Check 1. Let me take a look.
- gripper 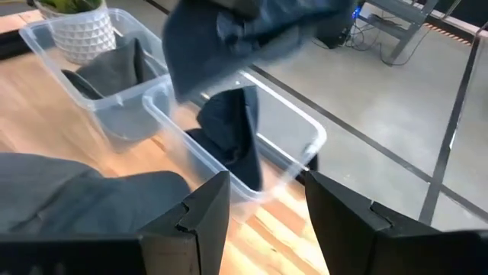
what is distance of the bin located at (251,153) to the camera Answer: 0.46m.
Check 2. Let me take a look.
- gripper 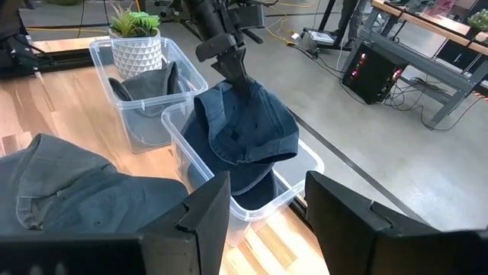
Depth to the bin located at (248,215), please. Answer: 0.32m.
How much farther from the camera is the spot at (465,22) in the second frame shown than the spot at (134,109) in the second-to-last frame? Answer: 1.89m.
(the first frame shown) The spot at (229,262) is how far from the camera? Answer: 0.39m.
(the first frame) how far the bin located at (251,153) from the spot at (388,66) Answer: 2.76m.
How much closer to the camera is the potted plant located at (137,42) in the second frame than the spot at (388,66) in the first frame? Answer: 2.03m.
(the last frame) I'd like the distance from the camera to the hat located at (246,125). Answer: 0.45m.
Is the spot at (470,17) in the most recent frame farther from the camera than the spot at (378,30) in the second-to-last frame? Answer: No.
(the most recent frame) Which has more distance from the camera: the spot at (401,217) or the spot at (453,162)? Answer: The spot at (453,162).
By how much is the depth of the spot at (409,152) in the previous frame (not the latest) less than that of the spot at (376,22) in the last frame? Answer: 1.02m.
